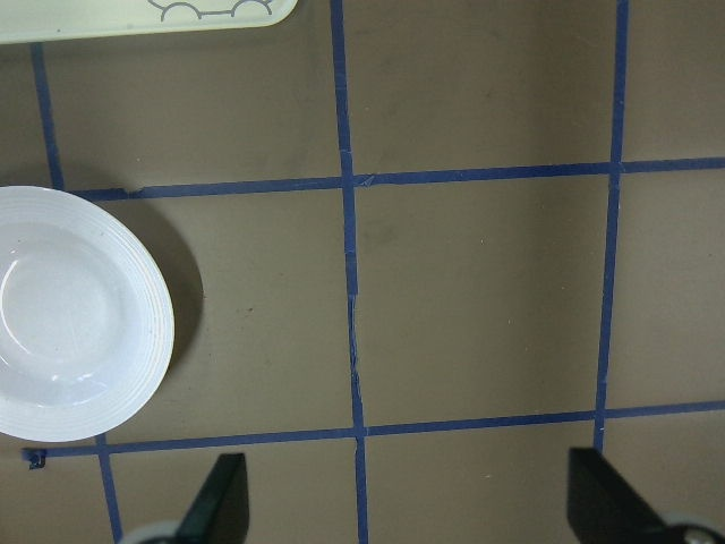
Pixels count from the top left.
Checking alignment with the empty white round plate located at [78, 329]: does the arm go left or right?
left
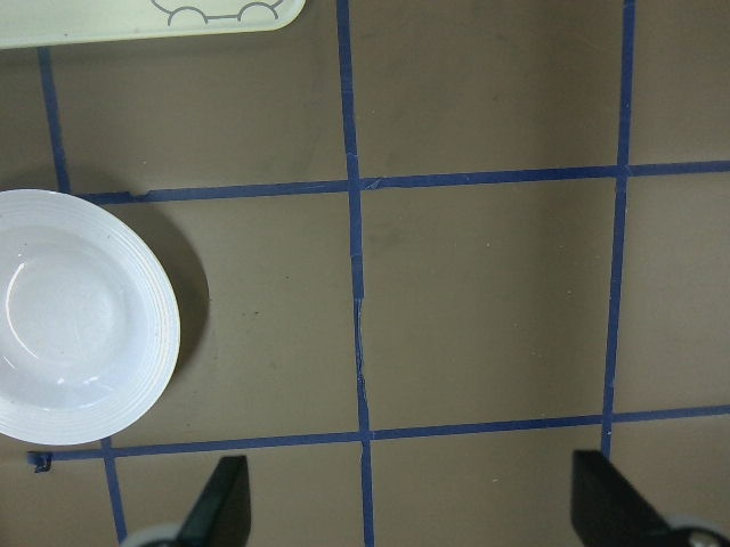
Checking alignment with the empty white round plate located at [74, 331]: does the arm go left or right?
left
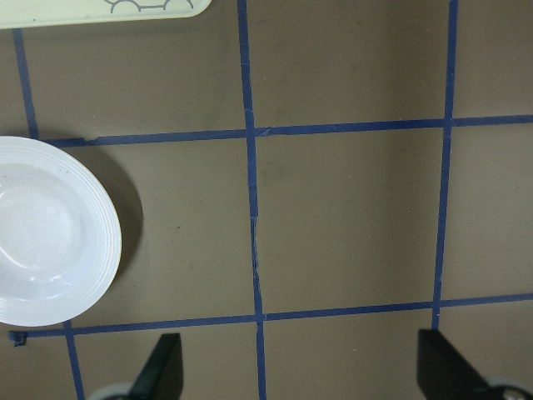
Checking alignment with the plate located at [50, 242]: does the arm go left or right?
left
